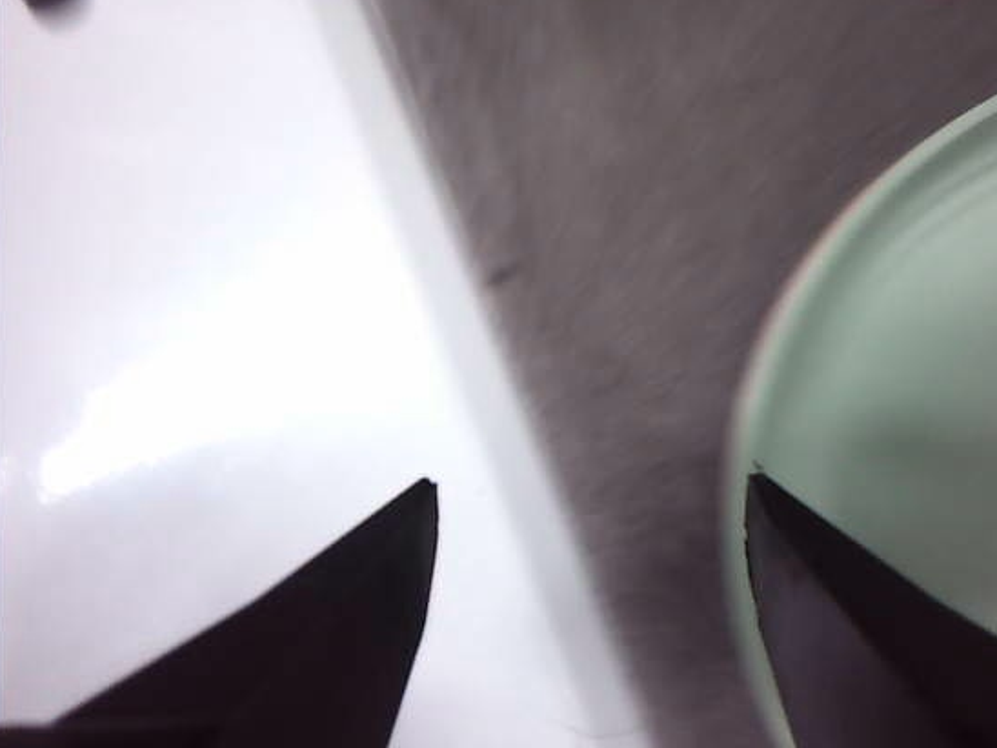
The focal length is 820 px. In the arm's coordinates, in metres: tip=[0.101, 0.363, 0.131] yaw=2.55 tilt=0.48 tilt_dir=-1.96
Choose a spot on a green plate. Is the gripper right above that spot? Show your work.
Green plate: at (976, 421)
Spot straight below the gripper: (628, 455)
Offset right in the picture ≈ 0.090 m
Offset up in the picture ≈ 0.011 m
Picture right, in the arm's axes = (cos(yaw), sin(yaw)) = (cos(2.55), sin(2.55)) = (-0.830, 0.558)
Picture up, in the arm's axes = (-sin(yaw), cos(yaw)) = (-0.558, -0.830)
Move = offset right × picture right + offset up × picture up = 0.090 × (-0.830, 0.558) + 0.011 × (-0.558, -0.830) = (-0.081, 0.041) m
New position = tip + move = (0.101, 0.363) + (-0.081, 0.041) = (0.020, 0.404) m
Length of the move = √((-0.081)² + 0.041²) = 0.091 m
Lined up (within 0.02 m)? 0.091 ≥ 0.02, so no
